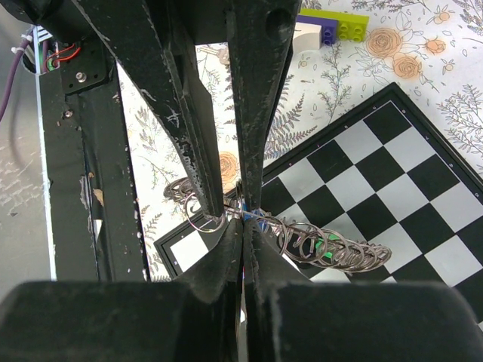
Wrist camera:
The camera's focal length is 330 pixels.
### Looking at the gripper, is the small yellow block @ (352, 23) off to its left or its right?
right

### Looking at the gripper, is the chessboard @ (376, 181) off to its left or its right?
right

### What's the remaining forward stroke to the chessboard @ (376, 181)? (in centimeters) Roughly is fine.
13 centimeters

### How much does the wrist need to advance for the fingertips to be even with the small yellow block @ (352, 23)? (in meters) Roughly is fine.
0.29 meters

